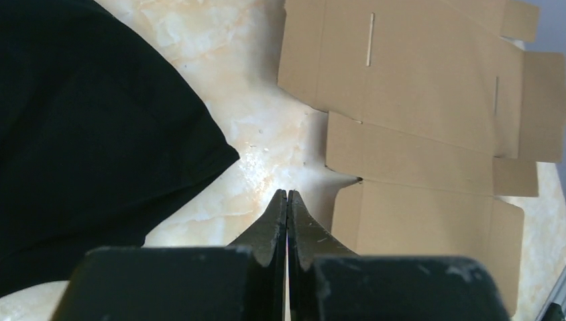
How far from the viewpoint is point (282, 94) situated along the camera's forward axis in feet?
0.847

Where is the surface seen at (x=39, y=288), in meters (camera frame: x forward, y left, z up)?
(0.179, 0.150, -0.079)

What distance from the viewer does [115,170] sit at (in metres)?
0.188

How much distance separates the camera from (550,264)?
1.647ft

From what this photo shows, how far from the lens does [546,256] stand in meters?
0.495

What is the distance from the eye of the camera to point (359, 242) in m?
0.296

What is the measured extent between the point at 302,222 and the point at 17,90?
0.177 metres

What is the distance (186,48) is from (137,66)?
43 mm

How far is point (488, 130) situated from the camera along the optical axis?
409mm

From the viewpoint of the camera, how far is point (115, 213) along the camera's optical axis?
0.187 m

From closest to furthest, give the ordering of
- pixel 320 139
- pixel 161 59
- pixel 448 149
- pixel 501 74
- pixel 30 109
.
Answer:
pixel 30 109 < pixel 161 59 < pixel 320 139 < pixel 448 149 < pixel 501 74

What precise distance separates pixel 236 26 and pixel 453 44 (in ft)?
0.976

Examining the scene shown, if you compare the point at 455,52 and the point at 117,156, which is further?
the point at 455,52

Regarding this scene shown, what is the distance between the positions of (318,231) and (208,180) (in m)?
0.144

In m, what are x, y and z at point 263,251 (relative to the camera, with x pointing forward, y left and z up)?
(0.075, 0.005, -0.024)

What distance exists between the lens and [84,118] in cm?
17.9

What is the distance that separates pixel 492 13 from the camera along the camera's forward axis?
41.7 cm

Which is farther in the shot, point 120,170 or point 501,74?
point 501,74

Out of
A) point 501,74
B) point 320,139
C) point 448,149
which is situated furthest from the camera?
point 501,74

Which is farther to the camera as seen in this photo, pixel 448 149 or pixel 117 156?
pixel 448 149

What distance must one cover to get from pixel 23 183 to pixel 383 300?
20.4cm

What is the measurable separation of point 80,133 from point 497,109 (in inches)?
20.05

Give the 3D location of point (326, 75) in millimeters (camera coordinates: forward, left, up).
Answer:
(280, -43, 82)
